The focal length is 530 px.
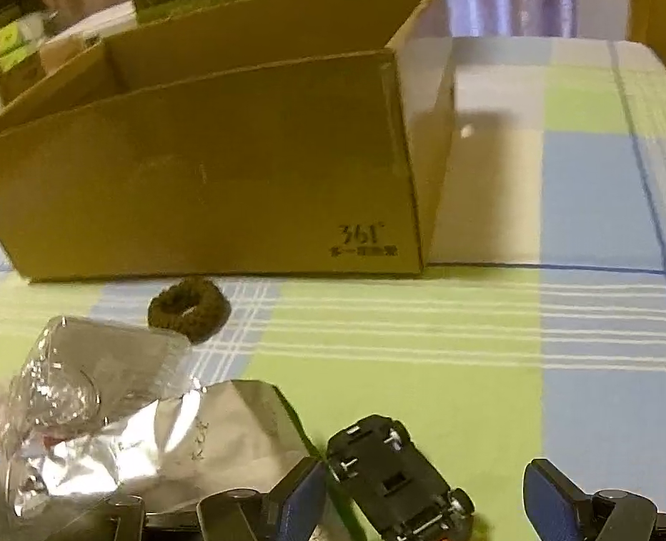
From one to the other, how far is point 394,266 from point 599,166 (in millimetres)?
183

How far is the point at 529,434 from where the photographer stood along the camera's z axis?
8.06 inches

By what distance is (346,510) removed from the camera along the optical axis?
0.181 metres

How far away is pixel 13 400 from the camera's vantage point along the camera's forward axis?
0.178m

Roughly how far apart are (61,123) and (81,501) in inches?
8.41

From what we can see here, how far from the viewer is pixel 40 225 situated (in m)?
0.345

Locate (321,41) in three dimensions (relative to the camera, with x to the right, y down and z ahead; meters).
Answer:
(-0.015, -0.194, 0.426)

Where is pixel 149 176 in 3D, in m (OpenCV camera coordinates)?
(-0.106, -0.055, 0.291)

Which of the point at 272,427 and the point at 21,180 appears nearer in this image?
the point at 272,427

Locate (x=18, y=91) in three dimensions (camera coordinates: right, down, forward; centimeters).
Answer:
(-80.0, -46.4, 112.1)

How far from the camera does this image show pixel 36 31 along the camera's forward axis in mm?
1309

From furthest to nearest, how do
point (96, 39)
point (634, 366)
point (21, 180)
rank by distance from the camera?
point (96, 39)
point (21, 180)
point (634, 366)

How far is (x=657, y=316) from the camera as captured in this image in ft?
0.774

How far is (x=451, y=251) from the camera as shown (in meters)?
0.309

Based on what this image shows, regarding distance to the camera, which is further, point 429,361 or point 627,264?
point 627,264

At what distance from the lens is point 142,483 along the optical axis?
16.7 centimetres

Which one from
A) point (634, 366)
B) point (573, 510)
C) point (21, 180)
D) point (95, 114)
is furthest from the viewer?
point (21, 180)

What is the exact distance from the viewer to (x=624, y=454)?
18.5cm

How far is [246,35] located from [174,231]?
0.218 m

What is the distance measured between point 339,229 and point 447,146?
149 mm

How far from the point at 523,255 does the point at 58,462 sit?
257 mm

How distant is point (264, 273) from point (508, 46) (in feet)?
1.486

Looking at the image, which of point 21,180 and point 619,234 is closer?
point 619,234
